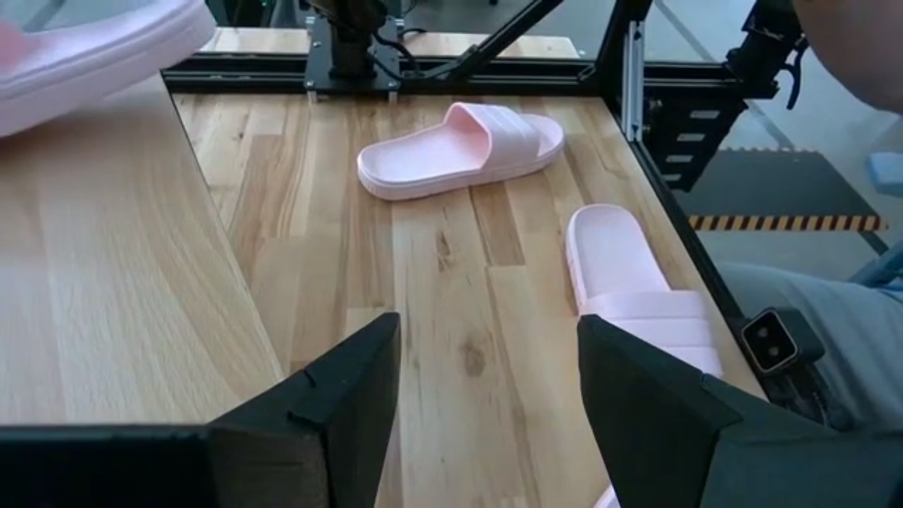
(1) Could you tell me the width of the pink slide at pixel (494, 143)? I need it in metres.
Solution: Around 0.100 m, I'd say.
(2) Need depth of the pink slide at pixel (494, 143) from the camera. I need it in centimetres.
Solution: Around 49.6 cm.
